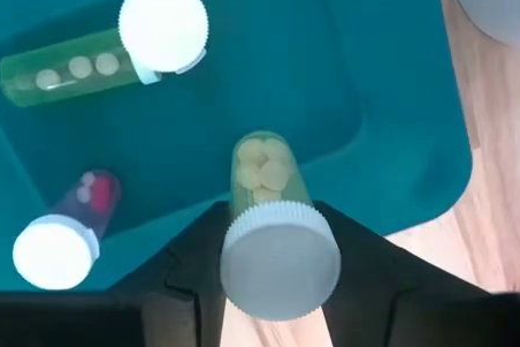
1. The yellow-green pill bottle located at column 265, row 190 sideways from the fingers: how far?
3 mm left.
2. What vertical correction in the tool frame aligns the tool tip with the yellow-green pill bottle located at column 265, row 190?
14 mm up.
